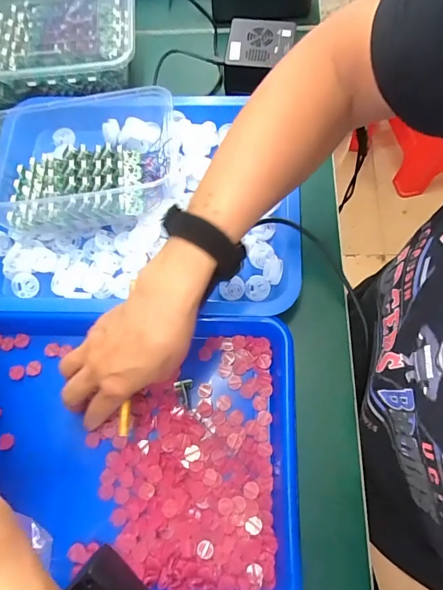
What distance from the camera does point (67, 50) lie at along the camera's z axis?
1.503 ft

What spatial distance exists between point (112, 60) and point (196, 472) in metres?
0.447

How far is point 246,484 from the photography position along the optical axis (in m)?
0.326

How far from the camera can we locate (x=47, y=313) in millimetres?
374

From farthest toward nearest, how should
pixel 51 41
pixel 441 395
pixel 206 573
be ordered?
1. pixel 51 41
2. pixel 206 573
3. pixel 441 395

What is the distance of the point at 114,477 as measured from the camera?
33.5 cm

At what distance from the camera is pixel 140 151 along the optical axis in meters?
0.458

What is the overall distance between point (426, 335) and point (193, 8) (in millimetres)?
553

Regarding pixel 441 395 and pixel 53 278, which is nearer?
pixel 441 395

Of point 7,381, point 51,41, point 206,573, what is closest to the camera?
point 206,573

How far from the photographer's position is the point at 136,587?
0.716 feet

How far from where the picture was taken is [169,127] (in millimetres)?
451

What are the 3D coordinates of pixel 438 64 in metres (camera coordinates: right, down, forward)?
(0.118, -0.125, 0.219)

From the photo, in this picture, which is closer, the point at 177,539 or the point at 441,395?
the point at 441,395

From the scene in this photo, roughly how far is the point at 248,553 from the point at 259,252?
0.901 ft

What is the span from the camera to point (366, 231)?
1205 millimetres

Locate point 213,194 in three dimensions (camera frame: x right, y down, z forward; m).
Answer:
(-0.006, -0.071, 0.283)

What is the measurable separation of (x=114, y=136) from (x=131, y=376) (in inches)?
12.06

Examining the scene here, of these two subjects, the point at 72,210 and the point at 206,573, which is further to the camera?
the point at 72,210

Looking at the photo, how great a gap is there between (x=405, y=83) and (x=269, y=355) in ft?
0.768

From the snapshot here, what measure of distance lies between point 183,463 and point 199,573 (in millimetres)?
86

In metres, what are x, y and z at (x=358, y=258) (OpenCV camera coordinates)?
(0.430, -0.110, 1.223)

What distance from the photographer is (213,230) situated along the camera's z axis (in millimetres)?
276
